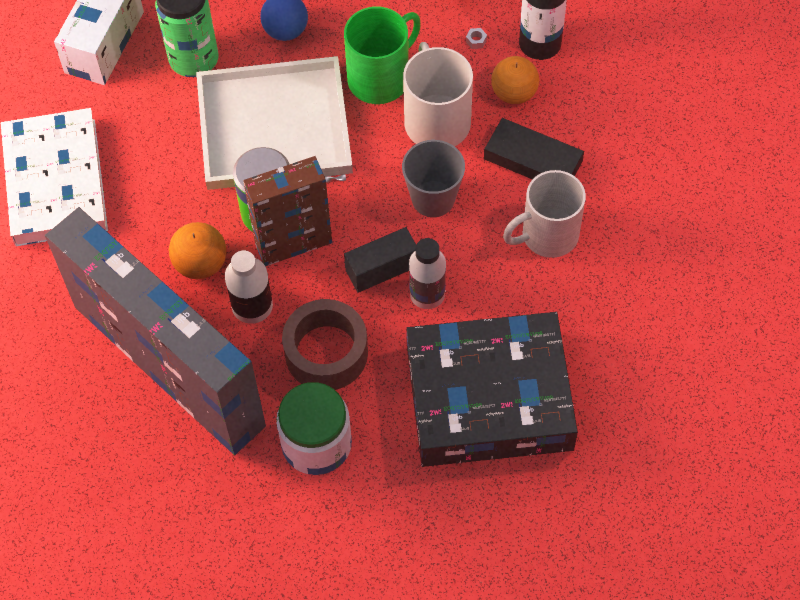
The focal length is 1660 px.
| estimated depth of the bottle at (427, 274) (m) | 2.06 |
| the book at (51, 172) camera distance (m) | 2.21 |
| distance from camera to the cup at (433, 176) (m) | 2.22 |
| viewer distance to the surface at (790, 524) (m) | 2.00 |
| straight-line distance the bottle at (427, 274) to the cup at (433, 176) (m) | 0.21 |
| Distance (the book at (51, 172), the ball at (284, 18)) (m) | 0.38 |
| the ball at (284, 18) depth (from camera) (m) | 2.28 |
